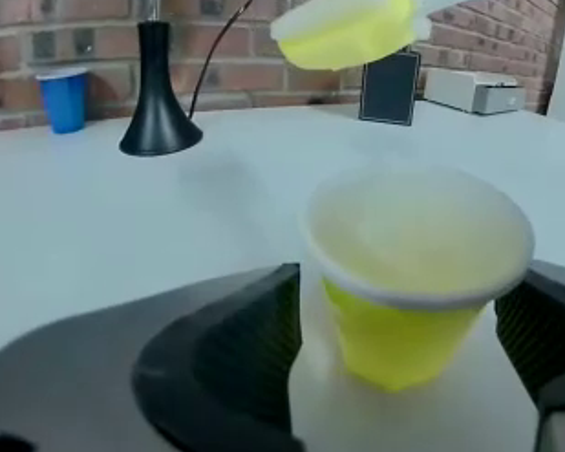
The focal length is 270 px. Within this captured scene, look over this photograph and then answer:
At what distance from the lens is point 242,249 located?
0.656 ft

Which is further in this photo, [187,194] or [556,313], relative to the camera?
[187,194]

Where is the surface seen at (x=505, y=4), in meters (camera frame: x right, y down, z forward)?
(0.635, -0.653, 0.461)

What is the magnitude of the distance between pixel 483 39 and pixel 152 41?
2.693 feet

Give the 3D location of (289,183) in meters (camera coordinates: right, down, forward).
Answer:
(0.006, -0.038, 0.261)

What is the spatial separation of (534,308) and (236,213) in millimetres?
204

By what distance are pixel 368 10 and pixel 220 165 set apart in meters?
0.23

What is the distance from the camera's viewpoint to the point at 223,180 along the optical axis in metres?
0.27

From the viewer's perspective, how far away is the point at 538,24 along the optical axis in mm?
542

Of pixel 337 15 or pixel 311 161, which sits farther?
pixel 311 161

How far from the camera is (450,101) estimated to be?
482mm

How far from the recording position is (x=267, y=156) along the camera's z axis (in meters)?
0.31

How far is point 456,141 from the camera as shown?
332mm

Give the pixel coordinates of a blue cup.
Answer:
(61,103)

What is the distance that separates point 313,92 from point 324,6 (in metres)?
0.41

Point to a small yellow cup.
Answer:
[415, 271]

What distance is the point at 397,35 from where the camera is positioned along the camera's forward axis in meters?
0.09

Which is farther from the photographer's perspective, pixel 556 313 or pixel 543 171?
pixel 543 171

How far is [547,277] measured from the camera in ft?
0.17
